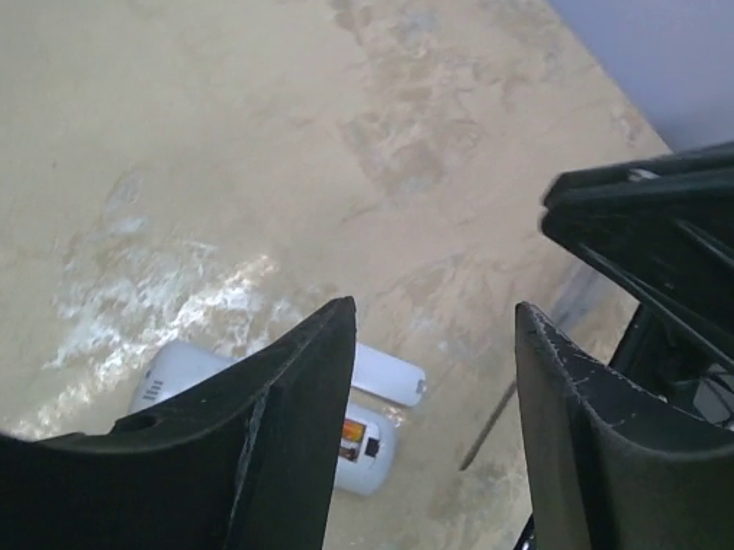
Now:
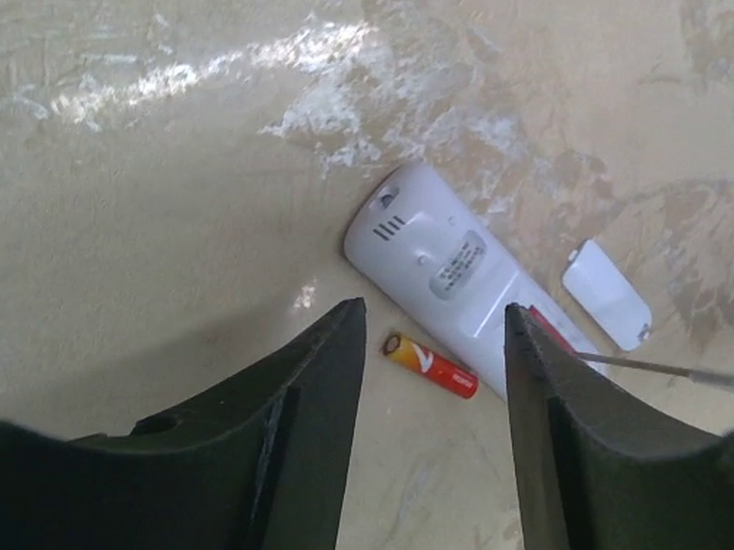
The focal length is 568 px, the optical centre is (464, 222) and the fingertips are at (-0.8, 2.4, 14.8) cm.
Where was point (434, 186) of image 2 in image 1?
[187, 352]
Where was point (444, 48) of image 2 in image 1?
[170, 263]
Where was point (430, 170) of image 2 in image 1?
[183, 343]
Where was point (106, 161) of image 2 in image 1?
out of view
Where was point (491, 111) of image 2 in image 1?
[223, 287]
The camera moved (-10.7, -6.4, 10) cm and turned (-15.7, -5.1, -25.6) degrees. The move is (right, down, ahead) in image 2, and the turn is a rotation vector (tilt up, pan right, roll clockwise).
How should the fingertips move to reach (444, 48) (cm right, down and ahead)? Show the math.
In image 1: (170, 263)
Lens distortion: small
Without the rotation = (170, 263) rotated by (15.7, 5.1, 25.6) degrees = (264, -10)
Shift in x = 264 - 444 = -180 px
Pixels from centre = 264 - 464 = -200 px
Depth = (focal length * move right - pixels from centre * move ahead) / shift = (568 * (-10.7) - (-200) * 10) / (-180) = (-6077.6 - (-2000)) / (-180) = -4077.6 / (-180) = 22.7 cm
Right of the camera = (x - centre x) * depth / focal length = (444 - 464) * 22.7 / 568 = -0.8 cm
Down from the camera = (y - centre y) * depth / focal length = (48 - 222) * 22.7 / 568 = -7.0 cm
Offset = (right, down, depth) - fingertips = (-0.8, -7.0, 22.7) - (-0.8, 2.4, 14.8) = (0.0, -9.4, 7.9) cm
Between the fingers? no
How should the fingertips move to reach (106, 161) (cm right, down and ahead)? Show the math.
In image 1: out of view, so can't triangulate
Depth ~ 16.0 cm
Right of the camera = (x - centre x) * depth / focal length = (106 - 464) * 16.0 / 568 = -10.1 cm
Down from the camera = (y - centre y) * depth / focal length = (161 - 222) * 16.0 / 568 = -1.7 cm
Offset = (right, down, depth) - fingertips = (-10.1, -1.7, 16.0) - (-0.8, 2.4, 14.8) = (-9.3, -4.1, 1.2) cm
Between the fingers? no
